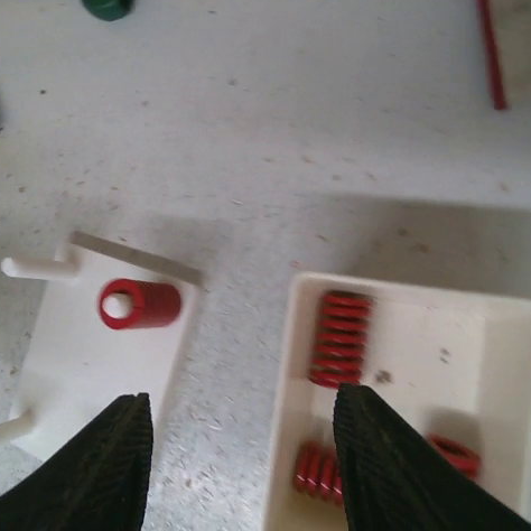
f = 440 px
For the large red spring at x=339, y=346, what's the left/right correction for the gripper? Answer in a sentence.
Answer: The TCP must translate sideways to align with the large red spring at x=339, y=346, by 0.058 m right.
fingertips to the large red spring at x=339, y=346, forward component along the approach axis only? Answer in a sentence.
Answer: The fingertips would draw even with the large red spring at x=339, y=346 after a forward move of 0.126 m.
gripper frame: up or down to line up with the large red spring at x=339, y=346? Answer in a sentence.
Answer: In the gripper's own frame, pointing straight at the large red spring at x=339, y=346 requires the gripper to move down.
